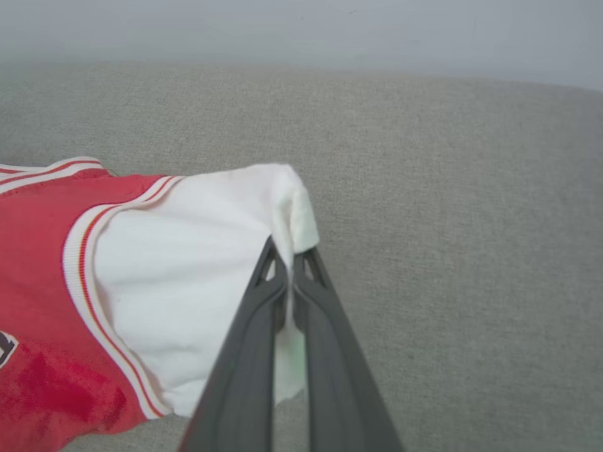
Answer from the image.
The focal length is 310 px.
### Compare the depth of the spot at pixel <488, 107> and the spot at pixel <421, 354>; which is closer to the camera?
The spot at pixel <421, 354>.

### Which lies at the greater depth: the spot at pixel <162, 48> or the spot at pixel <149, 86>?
The spot at pixel <162, 48>.

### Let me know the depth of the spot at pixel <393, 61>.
465 mm.

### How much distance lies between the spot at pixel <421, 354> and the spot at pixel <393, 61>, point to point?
433 mm.

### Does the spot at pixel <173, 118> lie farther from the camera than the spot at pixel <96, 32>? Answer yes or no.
No.

